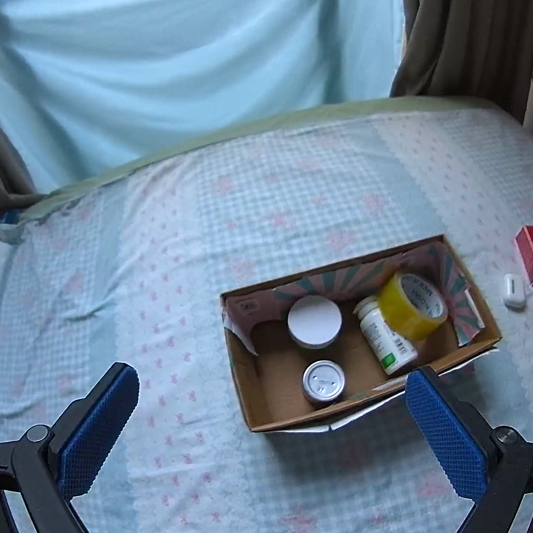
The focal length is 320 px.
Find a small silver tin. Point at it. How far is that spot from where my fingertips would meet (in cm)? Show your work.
Where the fingertips would meet: pixel (274, 362), depth ≈ 13.1 cm
Small silver tin: pixel (324, 382), depth ≈ 38.9 cm
Ahead = object depth − fingertip depth = 38.9 − 13.1 = 25.8 cm
Right of the fingertips ≈ 6.4 cm
Down from the fingertips ≈ 9.7 cm
Straight-line distance = √(ahead² + right² + down²) = √(25.8² + 6.4² + 9.7²) = 28.3 cm
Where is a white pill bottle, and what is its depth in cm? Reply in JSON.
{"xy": [385, 338], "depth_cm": 41.0}
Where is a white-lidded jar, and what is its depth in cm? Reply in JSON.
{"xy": [315, 321], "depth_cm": 42.0}
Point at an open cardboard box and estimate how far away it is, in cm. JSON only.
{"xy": [240, 374], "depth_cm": 36.2}
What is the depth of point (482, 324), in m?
0.348
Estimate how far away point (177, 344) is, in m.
0.490
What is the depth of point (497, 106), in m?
0.730
